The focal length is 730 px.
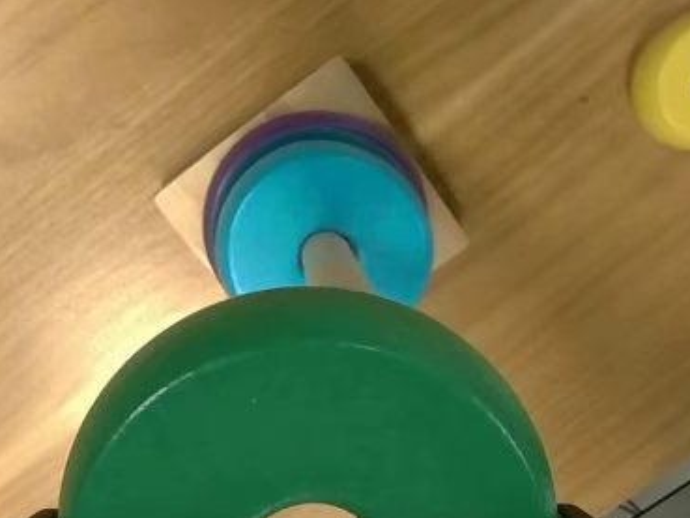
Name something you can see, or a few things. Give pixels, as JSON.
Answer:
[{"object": "dark green ring", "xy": [313, 358]}, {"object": "purple ring", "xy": [301, 126]}, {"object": "peg", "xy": [333, 264]}, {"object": "light blue ring", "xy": [273, 212]}, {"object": "dark blue ring", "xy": [230, 201]}]

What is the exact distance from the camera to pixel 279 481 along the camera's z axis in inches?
2.96

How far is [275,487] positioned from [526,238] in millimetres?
238

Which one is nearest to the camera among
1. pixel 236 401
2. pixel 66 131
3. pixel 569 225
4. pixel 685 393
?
pixel 236 401

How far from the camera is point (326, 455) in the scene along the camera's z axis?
7.5cm

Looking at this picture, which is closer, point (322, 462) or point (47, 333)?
point (322, 462)

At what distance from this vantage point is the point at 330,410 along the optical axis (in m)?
0.07

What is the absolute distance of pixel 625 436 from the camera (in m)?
0.32

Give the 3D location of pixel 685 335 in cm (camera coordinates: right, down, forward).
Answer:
(14.2, 3.2, 31.3)

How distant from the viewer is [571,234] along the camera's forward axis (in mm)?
299

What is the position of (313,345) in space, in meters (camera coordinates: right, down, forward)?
(-0.003, 0.009, 0.074)

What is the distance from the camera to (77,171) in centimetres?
27.3

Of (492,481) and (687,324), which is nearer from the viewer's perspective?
(492,481)

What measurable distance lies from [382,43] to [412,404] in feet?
0.73

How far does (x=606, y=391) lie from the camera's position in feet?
1.03

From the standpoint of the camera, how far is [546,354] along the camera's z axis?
30.9 cm

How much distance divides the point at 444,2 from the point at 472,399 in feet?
0.75

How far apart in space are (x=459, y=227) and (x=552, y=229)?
48mm
